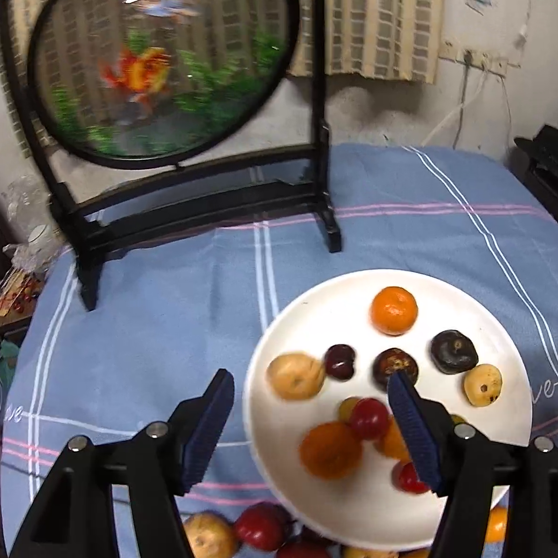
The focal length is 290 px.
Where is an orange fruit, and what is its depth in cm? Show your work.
Location: (392, 308)
Opposite edges: (380, 331), (407, 291)
Size in pixels = √((407 - 380)² + (331 - 291)²) = 48 px
Physical size ≈ 4.4 cm
Depth = focal length · physical size / size in pixels = 290 · 4.4 / 48 = 26.6 cm
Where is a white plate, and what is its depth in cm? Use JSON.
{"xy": [358, 511], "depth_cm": 17.4}
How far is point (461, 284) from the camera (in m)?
0.307
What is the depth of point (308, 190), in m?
0.360
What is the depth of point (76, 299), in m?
0.307
